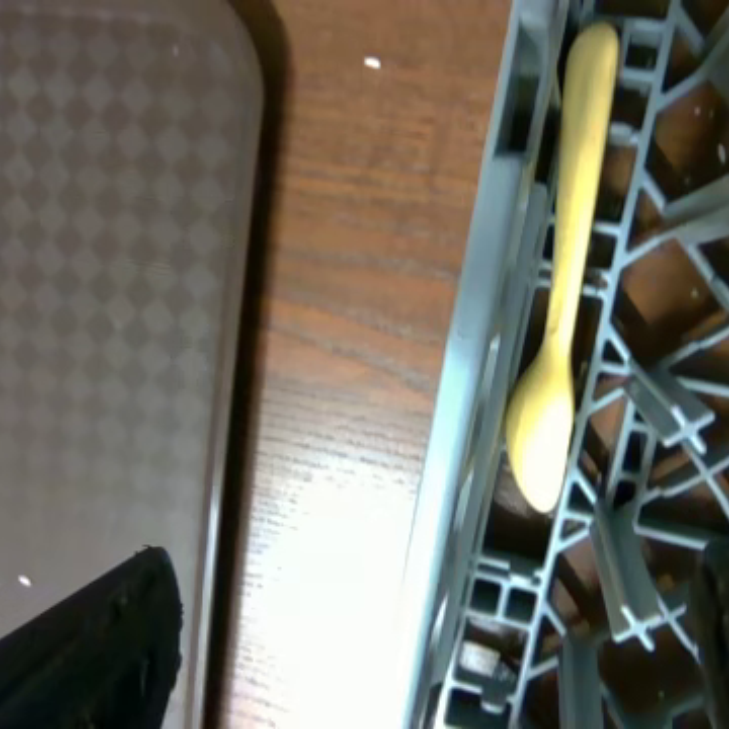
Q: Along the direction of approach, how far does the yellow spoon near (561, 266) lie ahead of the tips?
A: 140 millimeters
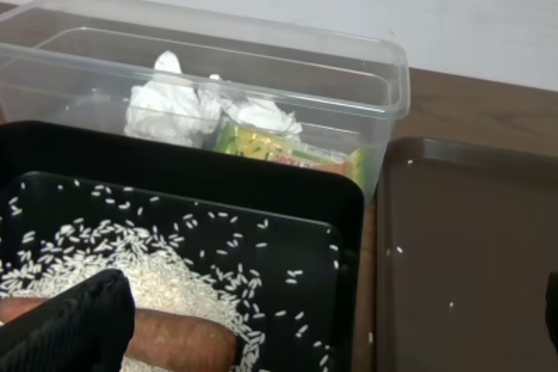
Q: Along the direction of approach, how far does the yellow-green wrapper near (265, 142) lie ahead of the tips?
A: 217 millimeters
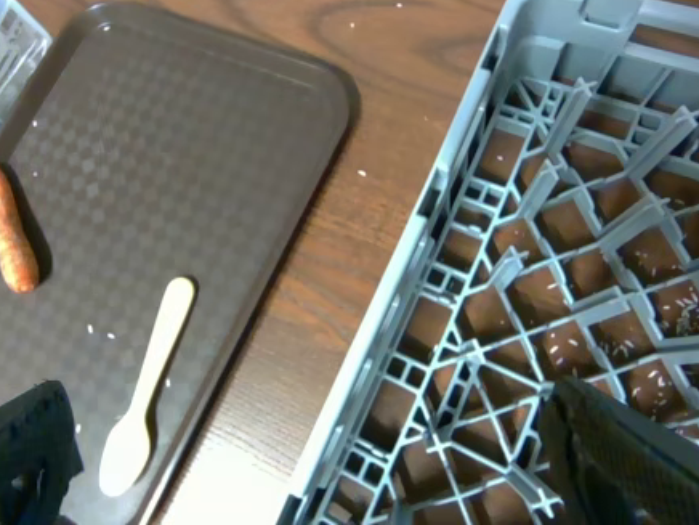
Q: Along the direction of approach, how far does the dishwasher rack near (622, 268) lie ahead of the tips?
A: 218 millimeters
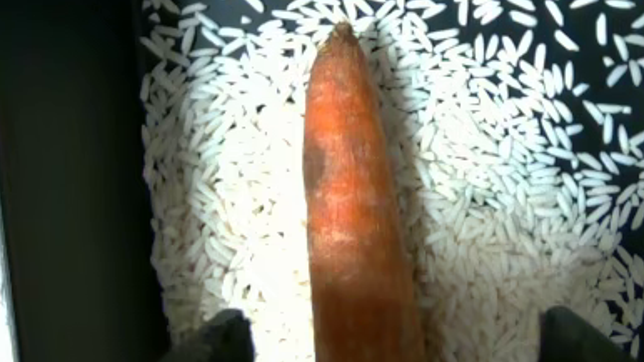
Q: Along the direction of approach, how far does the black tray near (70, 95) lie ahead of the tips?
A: 32 millimeters
